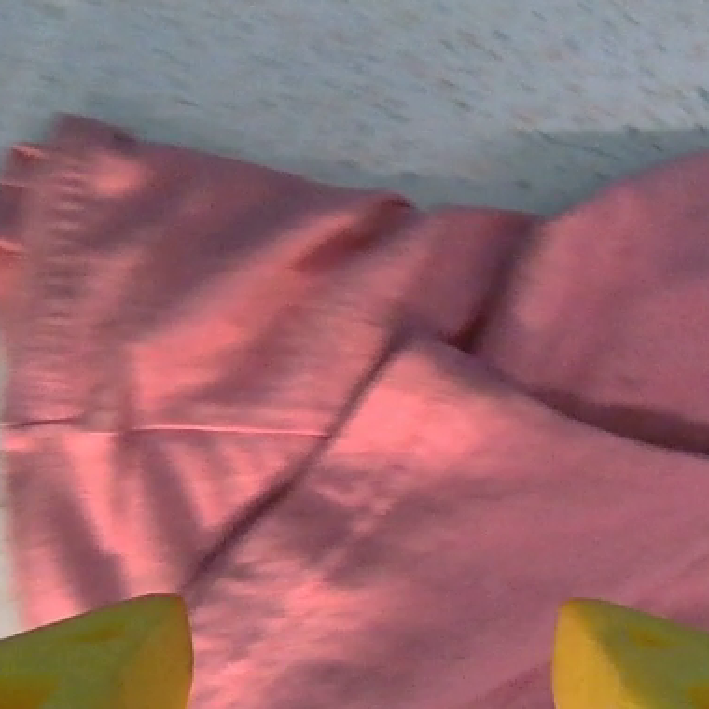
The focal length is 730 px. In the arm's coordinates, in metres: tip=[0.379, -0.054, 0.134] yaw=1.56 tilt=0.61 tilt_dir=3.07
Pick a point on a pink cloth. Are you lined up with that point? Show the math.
Pink cloth: at (379, 487)
Going straight down, the gripper lands at: (356, 549)
Gap right in the picture: about 0.007 m
Gap up in the picture: about 0.017 m
Picture right, in the arm's axes = (cos(yaw), sin(yaw)) = (cos(1.56), sin(1.56)) = (0.011, 1.000)
Picture up, in the arm's axes = (-sin(yaw), cos(yaw)) = (-1.000, 0.011)
Move = gap right * picture right + gap up * picture up = 0.007 * (0.011, 1.000) + 0.017 * (-1.000, 0.011) = (-0.017, 0.007) m
New position = tip + move = (0.379, -0.054) + (-0.017, 0.007) = (0.362, -0.047) m
Distance to move = sqrt((-0.017)^2 + 0.007^2) = 0.018 m
Lined up (within 0.02 m)? 0.018 < 0.02, so yes
